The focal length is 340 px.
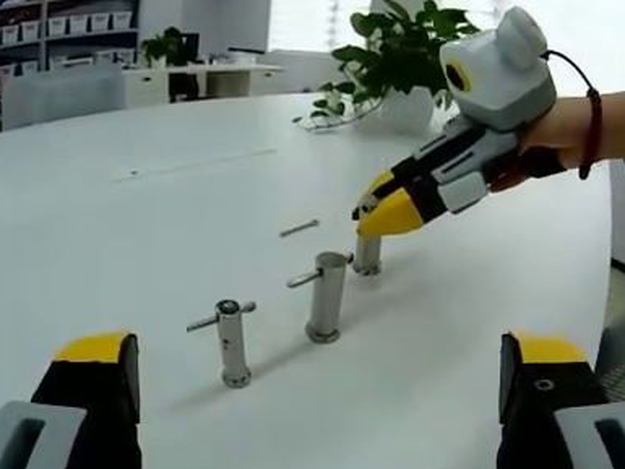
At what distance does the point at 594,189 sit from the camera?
61.8 cm

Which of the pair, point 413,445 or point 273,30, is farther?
point 273,30

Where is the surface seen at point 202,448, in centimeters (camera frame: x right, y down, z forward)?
(-5.9, 12.0, 15.6)

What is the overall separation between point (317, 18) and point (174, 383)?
149.19 inches

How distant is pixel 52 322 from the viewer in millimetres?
207

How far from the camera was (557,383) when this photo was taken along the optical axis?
70mm

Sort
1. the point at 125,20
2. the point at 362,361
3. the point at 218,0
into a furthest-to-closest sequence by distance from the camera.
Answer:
the point at 218,0 > the point at 125,20 > the point at 362,361

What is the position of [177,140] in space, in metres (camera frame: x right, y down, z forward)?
(-0.272, -0.183, 0.634)

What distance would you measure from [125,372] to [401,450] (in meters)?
0.15

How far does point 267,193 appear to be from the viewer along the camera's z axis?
449 millimetres

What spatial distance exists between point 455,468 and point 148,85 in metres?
3.00

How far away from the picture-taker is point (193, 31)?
439.8 centimetres

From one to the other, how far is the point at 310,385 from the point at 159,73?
2.94m

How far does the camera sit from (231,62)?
3308mm

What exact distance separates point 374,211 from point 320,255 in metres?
0.06

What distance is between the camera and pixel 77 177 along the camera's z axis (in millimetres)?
438

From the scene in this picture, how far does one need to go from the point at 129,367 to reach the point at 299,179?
0.43 meters

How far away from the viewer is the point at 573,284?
11.80 inches

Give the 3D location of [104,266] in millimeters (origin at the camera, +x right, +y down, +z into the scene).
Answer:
(-192, 36, 277)

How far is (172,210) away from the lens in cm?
38.6

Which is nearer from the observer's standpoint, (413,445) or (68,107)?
(413,445)

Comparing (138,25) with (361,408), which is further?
(138,25)

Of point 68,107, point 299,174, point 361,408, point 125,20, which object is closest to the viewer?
point 361,408
